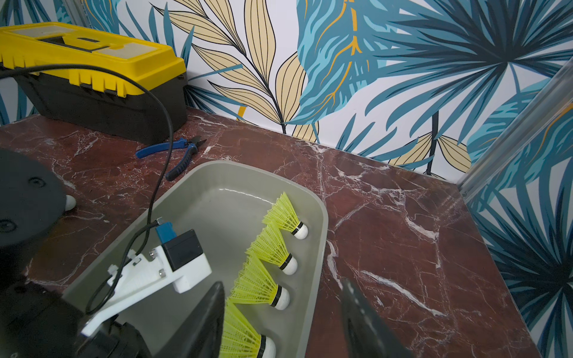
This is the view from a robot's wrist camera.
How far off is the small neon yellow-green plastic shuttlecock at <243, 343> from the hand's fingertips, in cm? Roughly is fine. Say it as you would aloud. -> nineteen centimetres
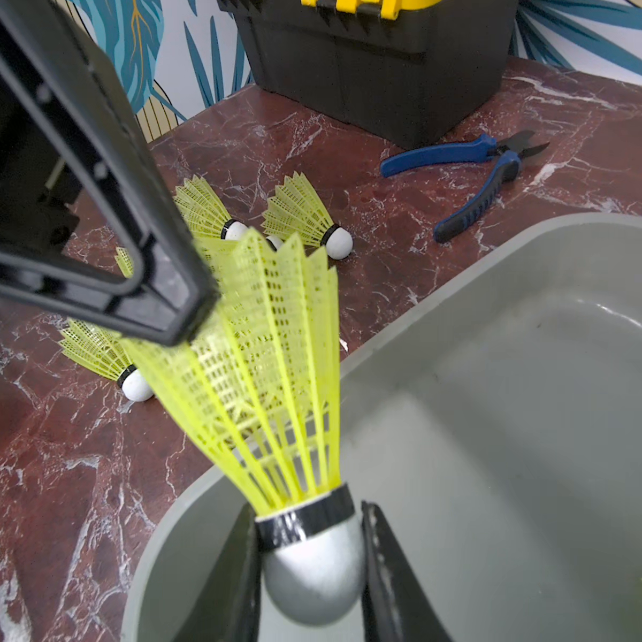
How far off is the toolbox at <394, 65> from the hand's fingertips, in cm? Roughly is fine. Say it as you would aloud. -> thirty-seven centimetres
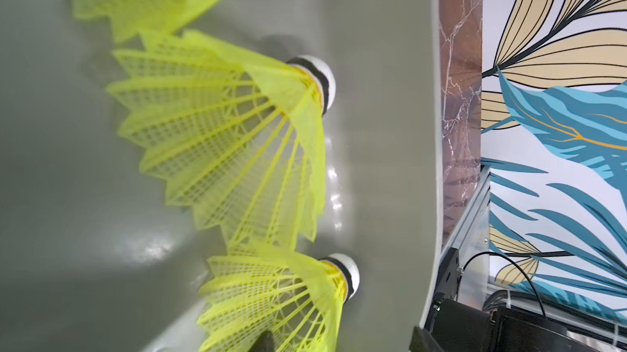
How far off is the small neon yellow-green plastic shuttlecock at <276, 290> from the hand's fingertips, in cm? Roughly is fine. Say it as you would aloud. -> four centimetres
